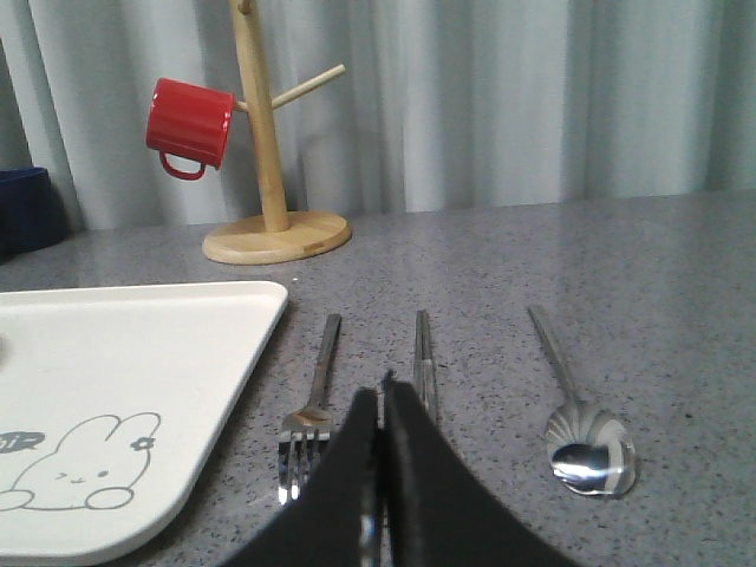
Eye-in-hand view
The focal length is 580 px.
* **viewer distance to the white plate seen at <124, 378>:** 36 cm
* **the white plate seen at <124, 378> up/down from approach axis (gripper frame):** 12 cm down
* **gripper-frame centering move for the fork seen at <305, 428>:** 4 cm to the left / 9 cm down
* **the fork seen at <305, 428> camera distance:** 27 cm
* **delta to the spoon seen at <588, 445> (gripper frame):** 9 cm to the right / 9 cm down / 11 cm forward
